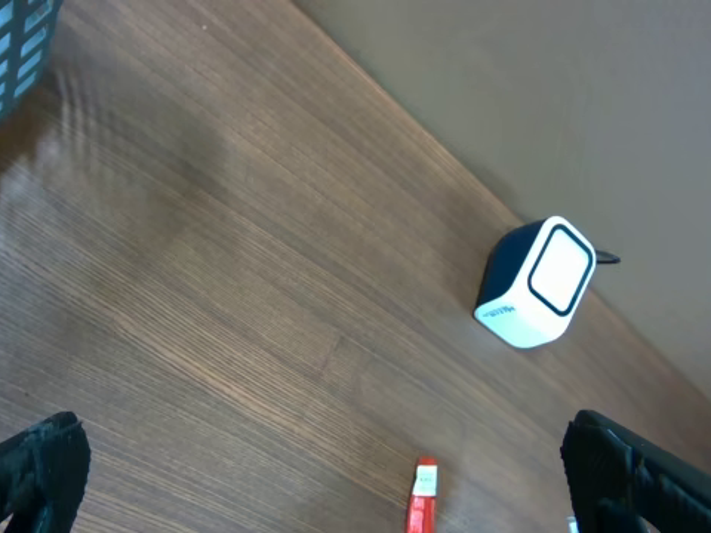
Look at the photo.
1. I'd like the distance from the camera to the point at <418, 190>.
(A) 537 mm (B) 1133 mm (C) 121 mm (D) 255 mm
A
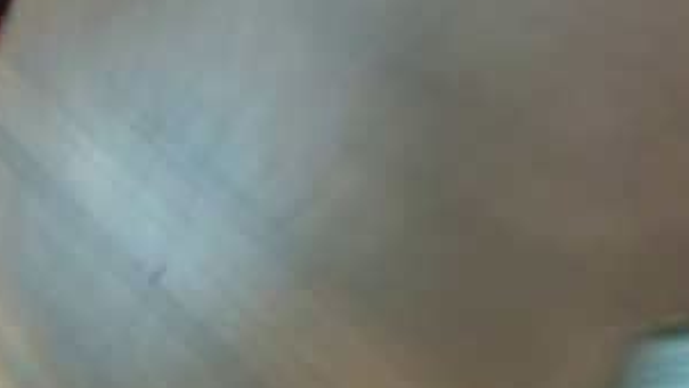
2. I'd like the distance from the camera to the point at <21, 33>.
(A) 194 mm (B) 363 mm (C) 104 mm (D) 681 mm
A
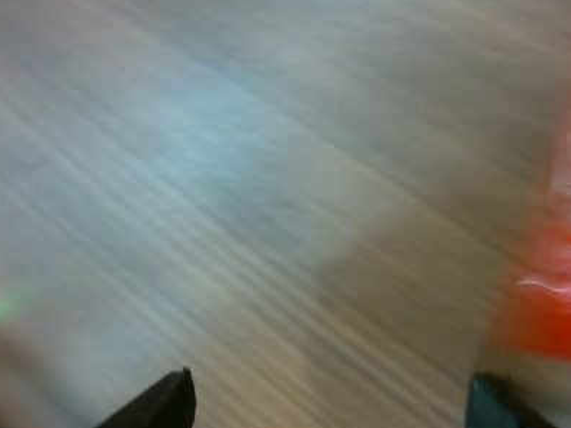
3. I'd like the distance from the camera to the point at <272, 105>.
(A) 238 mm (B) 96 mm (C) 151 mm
B
